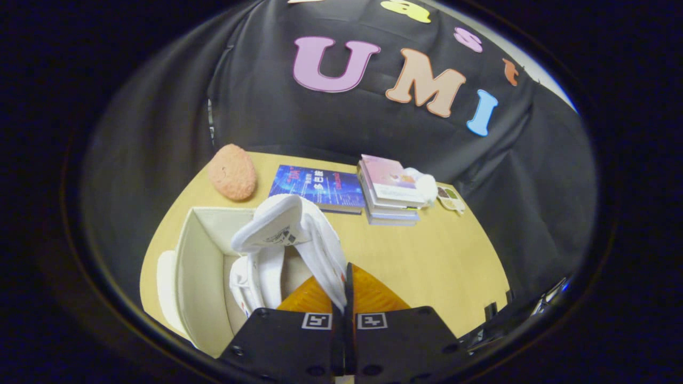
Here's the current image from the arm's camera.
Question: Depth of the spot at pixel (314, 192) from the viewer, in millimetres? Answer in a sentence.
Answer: The estimated depth of the spot at pixel (314, 192) from the camera is 463 millimetres.

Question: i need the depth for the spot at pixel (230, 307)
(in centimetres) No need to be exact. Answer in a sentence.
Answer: The camera sees the spot at pixel (230, 307) at a depth of 21 centimetres.

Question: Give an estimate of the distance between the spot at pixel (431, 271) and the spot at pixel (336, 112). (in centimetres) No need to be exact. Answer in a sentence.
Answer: A straight line from the spot at pixel (431, 271) to the spot at pixel (336, 112) would be 71 centimetres long.

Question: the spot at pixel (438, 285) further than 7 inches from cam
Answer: Yes

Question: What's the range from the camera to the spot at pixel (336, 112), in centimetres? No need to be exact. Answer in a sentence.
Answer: In this image, the depth of the spot at pixel (336, 112) is roughly 62 centimetres.

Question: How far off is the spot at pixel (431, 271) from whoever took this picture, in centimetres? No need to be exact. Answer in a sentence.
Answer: Along the camera's viewing axis, the spot at pixel (431, 271) is 40 centimetres out.

